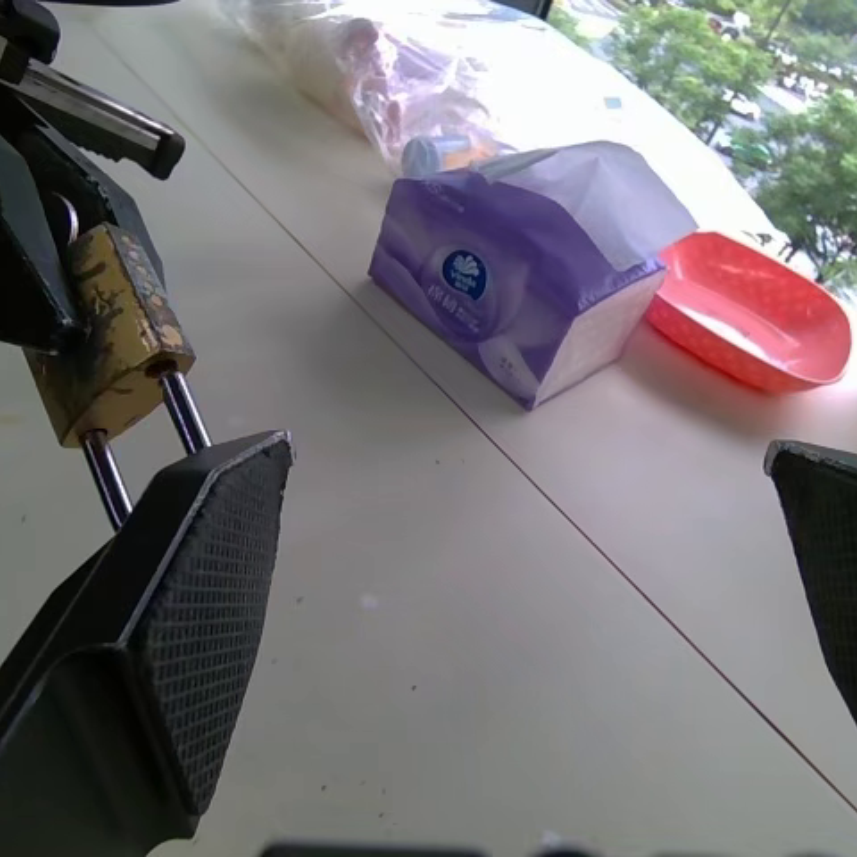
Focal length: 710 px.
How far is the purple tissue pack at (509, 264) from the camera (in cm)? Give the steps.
Physical size ≈ 12.7 cm
Opposite edges: (446, 341), (611, 141)
Size in the image = √((611 − 446)² + (341 − 141)²) = 259 px
Distance = focal length × physical size ÷ size in the image = 710 × 12.7 ÷ 259 = 34.8 cm
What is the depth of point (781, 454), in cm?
9.8
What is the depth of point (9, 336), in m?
0.11
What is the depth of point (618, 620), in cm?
28.0
